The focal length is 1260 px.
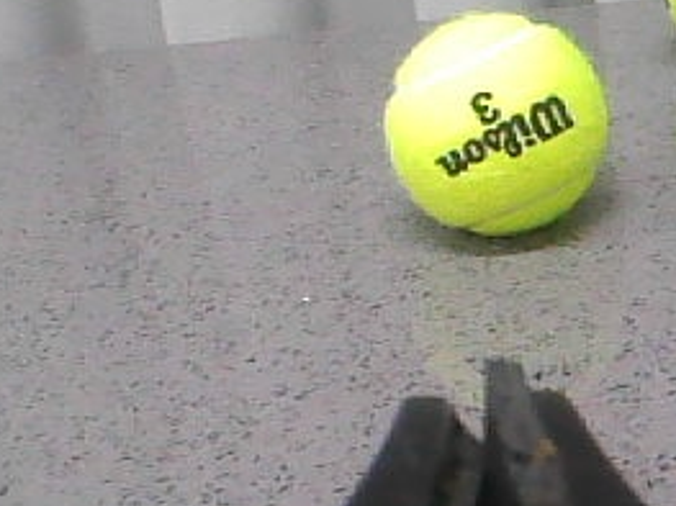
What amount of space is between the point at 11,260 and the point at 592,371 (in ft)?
0.745

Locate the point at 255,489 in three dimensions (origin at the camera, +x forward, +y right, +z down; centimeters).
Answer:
(29.6, -1.8, 5.4)

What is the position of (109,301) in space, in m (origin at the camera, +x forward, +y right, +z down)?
(0.408, -0.071, 0.015)

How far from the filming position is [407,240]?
1.348 feet

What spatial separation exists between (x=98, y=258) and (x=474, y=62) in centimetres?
15.2

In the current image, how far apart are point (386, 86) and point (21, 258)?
194 mm

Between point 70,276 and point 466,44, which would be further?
point 70,276

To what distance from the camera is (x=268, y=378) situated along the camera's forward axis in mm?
342

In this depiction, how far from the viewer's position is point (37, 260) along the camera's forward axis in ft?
1.480

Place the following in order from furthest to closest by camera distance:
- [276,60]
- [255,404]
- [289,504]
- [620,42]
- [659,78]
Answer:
[276,60]
[620,42]
[659,78]
[255,404]
[289,504]

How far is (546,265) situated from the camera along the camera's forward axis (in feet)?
1.229

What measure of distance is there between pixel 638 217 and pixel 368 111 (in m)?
0.178

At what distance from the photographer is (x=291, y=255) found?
0.417m

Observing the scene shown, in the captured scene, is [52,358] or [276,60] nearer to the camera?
[52,358]

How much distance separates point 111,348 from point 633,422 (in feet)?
0.524

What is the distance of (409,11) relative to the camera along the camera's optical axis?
0.673 m

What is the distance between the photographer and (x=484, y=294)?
1.195 feet

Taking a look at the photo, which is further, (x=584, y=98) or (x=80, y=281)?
(x=80, y=281)

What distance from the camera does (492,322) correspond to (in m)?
0.349

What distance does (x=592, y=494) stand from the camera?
0.316 feet

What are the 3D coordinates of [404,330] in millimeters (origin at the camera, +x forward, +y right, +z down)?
(354, 19, 22)

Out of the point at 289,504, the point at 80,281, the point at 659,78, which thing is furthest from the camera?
the point at 659,78

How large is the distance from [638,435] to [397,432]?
0.184 metres
